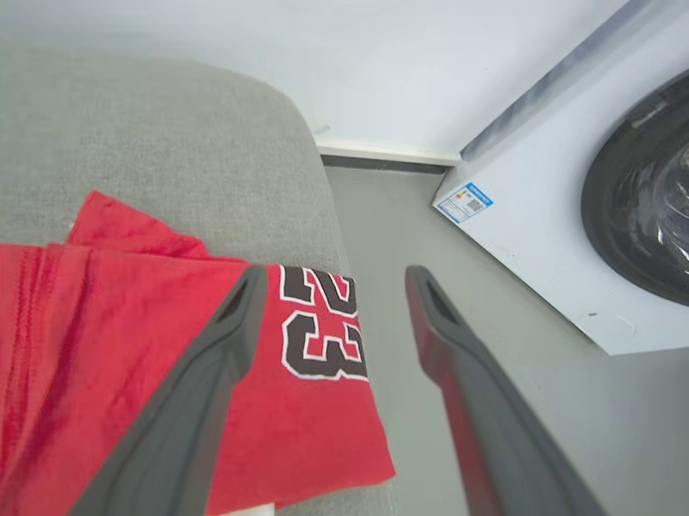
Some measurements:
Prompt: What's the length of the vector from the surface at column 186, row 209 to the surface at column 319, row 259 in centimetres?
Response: 10.2

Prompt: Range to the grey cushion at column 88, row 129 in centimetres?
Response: 22.7

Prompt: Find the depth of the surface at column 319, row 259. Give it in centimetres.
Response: 27.3

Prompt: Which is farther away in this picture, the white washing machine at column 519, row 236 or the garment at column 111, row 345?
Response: white washing machine

